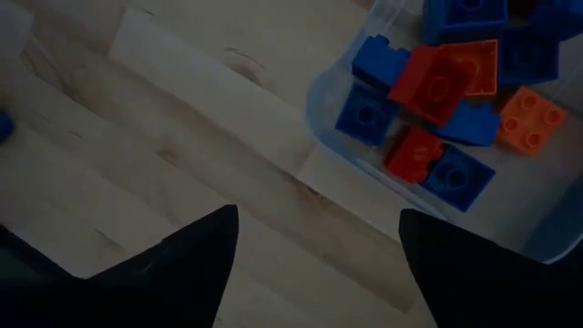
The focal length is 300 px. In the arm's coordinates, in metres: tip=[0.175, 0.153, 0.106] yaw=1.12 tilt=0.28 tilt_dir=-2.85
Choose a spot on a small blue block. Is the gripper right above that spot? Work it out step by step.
Small blue block: pixel (369, 110)
Going straight down, the gripper lands at: (337, 166)
Gap right in the picture ≈ 0.020 m
Gap up in the picture ≈ 0.041 m
Picture right, in the arm's axes = (cos(yaw), sin(yaw)) = (cos(1.12), sin(1.12)) = (0.436, 0.900)
Picture up, in the arm's axes = (-sin(yaw), cos(yaw)) = (-0.900, 0.436)
Move = gap right × picture right + gap up × picture up = 0.020 × (0.436, 0.900) + 0.041 × (-0.900, 0.436) = (-0.028, 0.036) m
Goal = tip + move = (0.175, 0.153) + (-0.028, 0.036) = (0.147, 0.189) m
Distance to move = √((-0.028)² + 0.036²) = 0.046 m
Lined up (within 0.02 m)? 0.046 ≥ 0.02, so no
